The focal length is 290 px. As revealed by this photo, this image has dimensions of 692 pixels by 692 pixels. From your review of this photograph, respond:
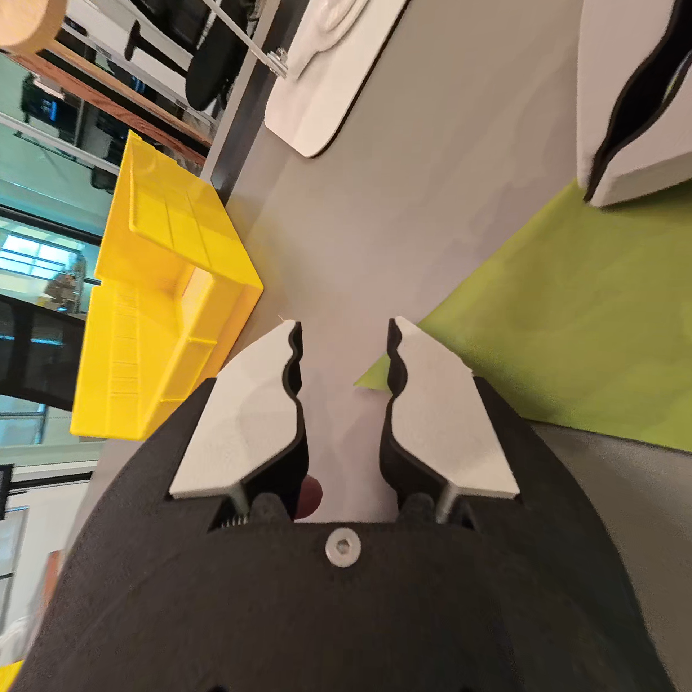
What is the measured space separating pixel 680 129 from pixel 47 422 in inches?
224.24

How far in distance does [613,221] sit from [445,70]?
127mm

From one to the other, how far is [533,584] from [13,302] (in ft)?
3.97

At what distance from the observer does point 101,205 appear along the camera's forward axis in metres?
4.36

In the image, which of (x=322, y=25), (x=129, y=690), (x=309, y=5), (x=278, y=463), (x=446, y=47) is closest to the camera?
(x=129, y=690)

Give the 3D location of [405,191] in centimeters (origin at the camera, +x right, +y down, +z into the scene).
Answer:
(3.3, -8.6, 16.3)

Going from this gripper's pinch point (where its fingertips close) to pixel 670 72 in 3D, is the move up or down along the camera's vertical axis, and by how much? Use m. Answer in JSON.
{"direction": "up", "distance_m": 0.056}

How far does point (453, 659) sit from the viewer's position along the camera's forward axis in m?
0.04

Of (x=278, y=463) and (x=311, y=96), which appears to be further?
(x=311, y=96)

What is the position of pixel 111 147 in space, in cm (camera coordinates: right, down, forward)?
(-340.2, -287.4, 420.6)

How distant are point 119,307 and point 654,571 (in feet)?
1.73

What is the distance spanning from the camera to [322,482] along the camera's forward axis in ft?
0.56

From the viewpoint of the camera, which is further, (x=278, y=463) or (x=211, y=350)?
(x=211, y=350)

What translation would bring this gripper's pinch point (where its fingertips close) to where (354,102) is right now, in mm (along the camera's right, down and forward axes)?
(6, -166, 68)

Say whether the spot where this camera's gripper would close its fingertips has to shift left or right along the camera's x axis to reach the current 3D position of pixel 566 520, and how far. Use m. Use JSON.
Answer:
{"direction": "right", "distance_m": 0.043}

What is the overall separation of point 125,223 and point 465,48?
448mm

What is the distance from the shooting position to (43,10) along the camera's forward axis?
0.16 m

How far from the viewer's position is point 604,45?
71 millimetres

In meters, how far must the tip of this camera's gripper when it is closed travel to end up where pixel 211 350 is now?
0.17

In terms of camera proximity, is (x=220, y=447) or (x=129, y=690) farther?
(x=220, y=447)

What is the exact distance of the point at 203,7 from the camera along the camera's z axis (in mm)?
1365

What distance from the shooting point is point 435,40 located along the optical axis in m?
0.16

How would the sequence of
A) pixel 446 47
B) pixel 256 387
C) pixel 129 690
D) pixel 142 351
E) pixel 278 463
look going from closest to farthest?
pixel 129 690 → pixel 278 463 → pixel 256 387 → pixel 446 47 → pixel 142 351

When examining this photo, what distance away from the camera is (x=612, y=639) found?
0.139 ft

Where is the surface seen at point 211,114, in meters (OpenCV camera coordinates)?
(-1.456, -2.515, 3.149)

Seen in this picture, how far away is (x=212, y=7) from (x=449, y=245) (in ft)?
0.83

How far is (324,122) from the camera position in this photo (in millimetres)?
228
